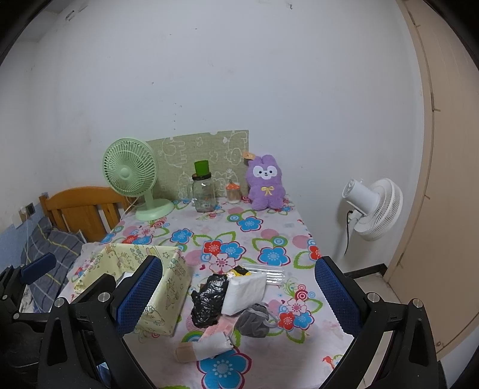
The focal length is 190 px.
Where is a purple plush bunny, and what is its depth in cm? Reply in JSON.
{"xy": [263, 173], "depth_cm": 67.6}
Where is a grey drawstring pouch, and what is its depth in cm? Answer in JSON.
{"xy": [251, 323], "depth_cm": 25.8}
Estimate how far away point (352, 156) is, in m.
0.730
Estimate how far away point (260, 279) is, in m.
0.304
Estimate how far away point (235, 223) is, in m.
0.609
